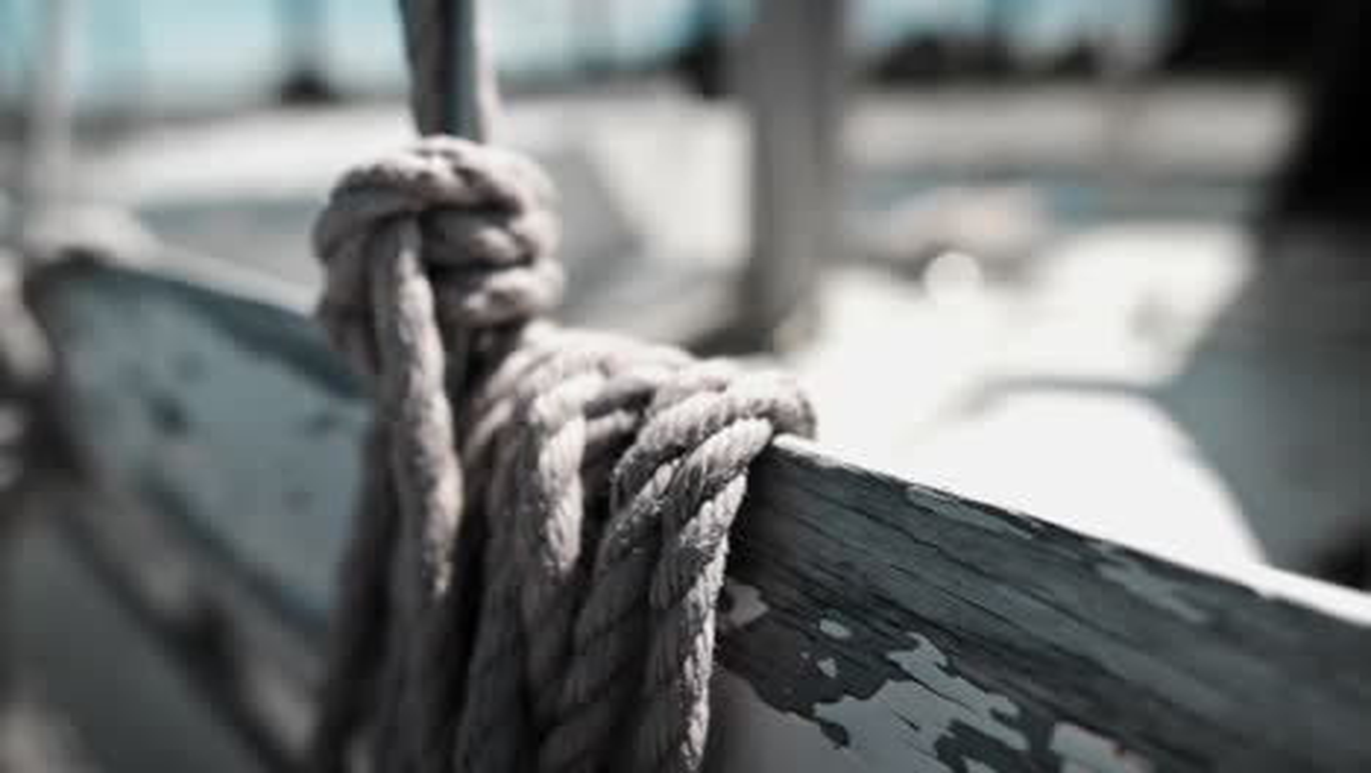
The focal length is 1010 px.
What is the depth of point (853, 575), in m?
0.278
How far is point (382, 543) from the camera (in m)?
0.369
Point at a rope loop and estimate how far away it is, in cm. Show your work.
Position in the image: (446, 232)
Opposite edges: (314, 244), (555, 226)
Span in the image = √((555 − 314)² + (244 − 226)²) = 242 px
Actual span ≈ 8.0 cm
Distance = focal length × actual span ÷ span in the image = 1010 × 8.0 ÷ 242 = 33.4 cm
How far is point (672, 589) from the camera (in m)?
0.271
